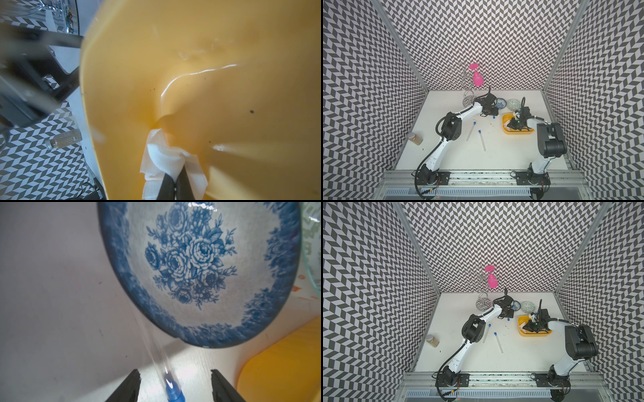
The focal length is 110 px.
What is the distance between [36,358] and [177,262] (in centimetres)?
13.2

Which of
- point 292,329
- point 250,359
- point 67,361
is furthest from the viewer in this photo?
point 292,329

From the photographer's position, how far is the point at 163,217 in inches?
3.75

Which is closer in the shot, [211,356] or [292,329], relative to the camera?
[211,356]

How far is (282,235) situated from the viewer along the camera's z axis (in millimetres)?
93

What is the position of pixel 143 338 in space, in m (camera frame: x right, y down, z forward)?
(-0.023, 0.028, 0.106)

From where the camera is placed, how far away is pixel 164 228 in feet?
0.317

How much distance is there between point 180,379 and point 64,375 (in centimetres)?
10.3

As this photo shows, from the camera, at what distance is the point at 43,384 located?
0.086 m

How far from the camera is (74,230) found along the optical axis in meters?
0.086

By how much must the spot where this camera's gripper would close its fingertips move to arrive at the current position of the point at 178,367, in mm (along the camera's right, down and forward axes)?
(11, 8, 22)

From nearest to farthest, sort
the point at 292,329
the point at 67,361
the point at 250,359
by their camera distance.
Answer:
the point at 67,361
the point at 250,359
the point at 292,329

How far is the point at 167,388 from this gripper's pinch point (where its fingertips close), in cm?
3.4

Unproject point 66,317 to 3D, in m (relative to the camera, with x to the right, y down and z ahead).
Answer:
(-0.079, 0.008, 0.088)

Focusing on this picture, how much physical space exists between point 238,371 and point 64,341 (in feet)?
0.605

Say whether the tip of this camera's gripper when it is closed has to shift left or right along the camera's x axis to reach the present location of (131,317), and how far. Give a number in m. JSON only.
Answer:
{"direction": "left", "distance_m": 0.033}

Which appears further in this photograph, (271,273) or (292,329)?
(292,329)

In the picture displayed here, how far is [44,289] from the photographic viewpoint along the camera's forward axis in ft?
0.273

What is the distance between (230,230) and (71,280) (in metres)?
0.143

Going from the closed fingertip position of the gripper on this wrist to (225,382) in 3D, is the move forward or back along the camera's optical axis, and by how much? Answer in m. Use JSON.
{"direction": "back", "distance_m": 0.020}

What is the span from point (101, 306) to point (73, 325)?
0.024 meters

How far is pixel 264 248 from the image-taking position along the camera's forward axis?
101 millimetres

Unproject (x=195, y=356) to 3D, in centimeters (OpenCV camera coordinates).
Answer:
(3.0, 5.1, 12.2)

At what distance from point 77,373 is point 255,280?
6.82 inches

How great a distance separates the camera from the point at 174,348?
4.53 inches

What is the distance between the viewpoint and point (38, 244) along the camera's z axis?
0.081 metres
